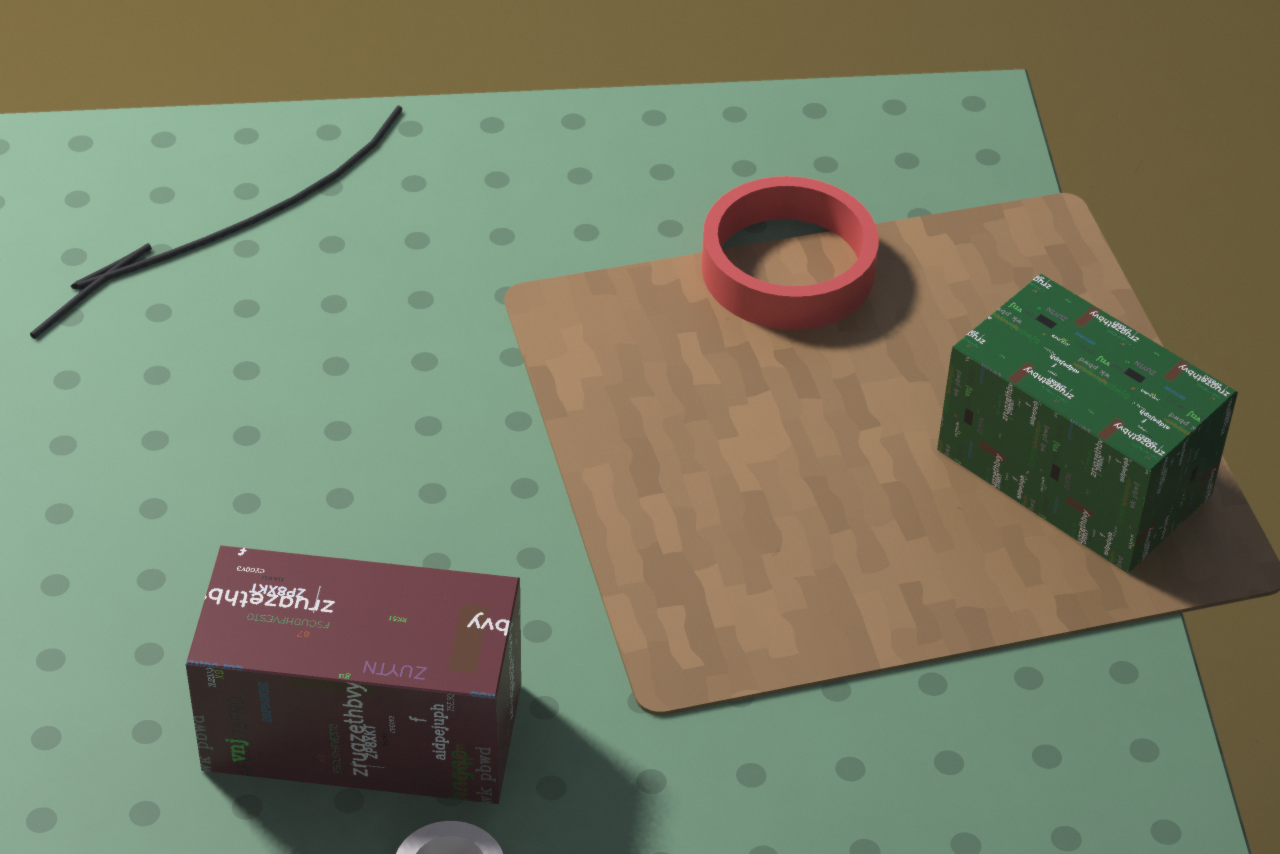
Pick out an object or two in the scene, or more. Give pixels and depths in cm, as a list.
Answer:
- box (356, 674): 122.4 cm

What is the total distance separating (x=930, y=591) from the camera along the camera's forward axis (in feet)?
4.461

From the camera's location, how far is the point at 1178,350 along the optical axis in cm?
244.5

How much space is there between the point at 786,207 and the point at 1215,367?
995 mm

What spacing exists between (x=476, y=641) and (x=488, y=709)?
0.104ft

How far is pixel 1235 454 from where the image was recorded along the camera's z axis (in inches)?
93.08

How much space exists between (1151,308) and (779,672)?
4.047ft

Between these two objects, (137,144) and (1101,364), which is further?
(137,144)

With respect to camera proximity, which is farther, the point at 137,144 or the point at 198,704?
the point at 137,144

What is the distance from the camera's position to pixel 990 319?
4.528 ft

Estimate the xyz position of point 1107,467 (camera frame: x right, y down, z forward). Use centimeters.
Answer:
(21.7, 1.9, 133.6)

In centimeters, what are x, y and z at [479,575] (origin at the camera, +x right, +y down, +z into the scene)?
(-7.0, 6.5, 126.3)

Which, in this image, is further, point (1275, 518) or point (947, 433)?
point (1275, 518)

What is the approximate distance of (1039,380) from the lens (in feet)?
4.439

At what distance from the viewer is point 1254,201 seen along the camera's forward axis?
8.451 ft

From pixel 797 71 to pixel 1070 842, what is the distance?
4.951 ft

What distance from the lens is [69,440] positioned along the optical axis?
55.78 inches

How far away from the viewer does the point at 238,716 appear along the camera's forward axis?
1249 millimetres
